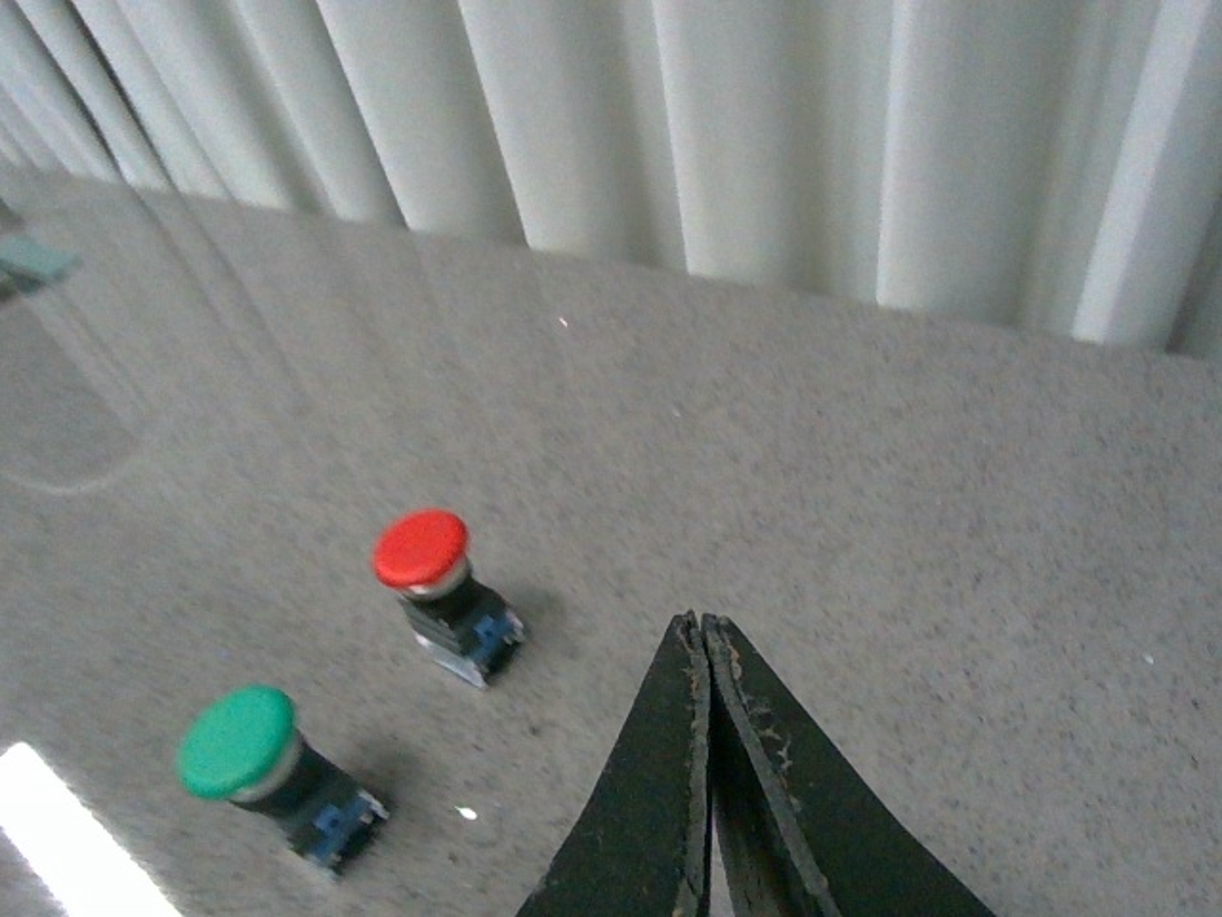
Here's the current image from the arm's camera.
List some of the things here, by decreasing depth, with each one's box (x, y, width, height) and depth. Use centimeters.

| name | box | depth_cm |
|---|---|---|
| white curtain | [0, 0, 1222, 357] | 41.2 |
| red push button | [372, 508, 96, 82] | 28.6 |
| green push button | [178, 684, 118, 115] | 24.1 |

